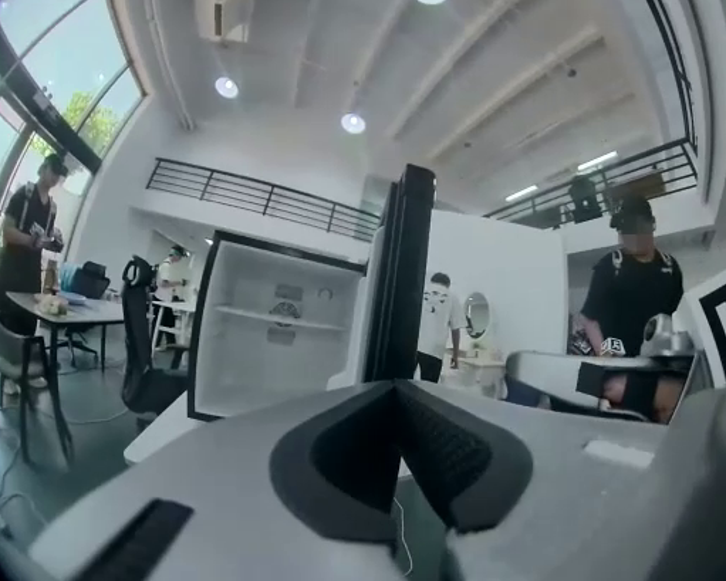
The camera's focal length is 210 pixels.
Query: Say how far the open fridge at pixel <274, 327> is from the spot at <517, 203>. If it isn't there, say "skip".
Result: 467 centimetres
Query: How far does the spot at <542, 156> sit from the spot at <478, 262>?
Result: 451 centimetres
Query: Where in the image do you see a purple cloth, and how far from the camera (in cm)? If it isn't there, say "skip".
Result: skip
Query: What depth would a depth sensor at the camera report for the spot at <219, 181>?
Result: 399 centimetres
